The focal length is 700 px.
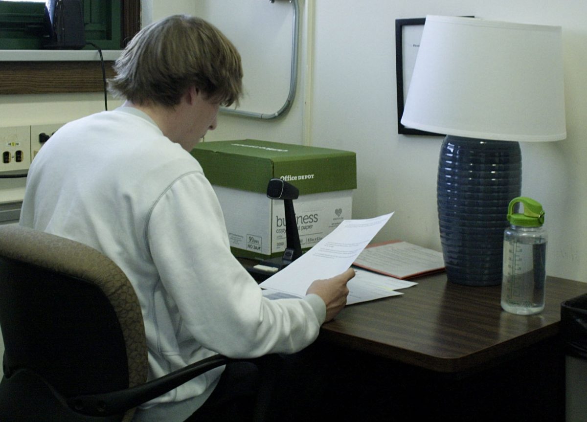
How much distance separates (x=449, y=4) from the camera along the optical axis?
1.78 m

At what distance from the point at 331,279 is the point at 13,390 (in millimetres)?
599

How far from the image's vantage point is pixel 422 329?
130cm

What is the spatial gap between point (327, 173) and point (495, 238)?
0.49m

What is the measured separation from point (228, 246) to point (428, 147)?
901 millimetres

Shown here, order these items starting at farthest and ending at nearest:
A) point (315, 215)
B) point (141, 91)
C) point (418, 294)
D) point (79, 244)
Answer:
1. point (315, 215)
2. point (418, 294)
3. point (141, 91)
4. point (79, 244)

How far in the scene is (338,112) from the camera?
208cm

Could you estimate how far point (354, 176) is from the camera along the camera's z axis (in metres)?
1.90

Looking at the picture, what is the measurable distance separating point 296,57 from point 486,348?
3.99 ft

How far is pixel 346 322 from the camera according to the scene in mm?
1337

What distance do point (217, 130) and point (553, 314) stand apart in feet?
4.59

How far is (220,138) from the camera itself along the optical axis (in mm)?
2443

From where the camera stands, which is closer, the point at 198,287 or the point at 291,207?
the point at 198,287

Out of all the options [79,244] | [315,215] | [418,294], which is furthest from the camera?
[315,215]

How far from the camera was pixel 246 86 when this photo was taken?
7.68ft

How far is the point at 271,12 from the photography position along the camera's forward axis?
2207 millimetres

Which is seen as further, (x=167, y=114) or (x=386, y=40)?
(x=386, y=40)

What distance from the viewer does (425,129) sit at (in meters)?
1.47

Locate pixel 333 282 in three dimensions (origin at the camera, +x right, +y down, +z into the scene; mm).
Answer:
(77, 139, 1357)

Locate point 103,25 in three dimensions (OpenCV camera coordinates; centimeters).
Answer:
(-61, -60, 227)

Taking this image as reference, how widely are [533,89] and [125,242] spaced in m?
0.85

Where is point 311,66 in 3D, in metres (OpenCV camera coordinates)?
(0.06, -0.44, 2.13)
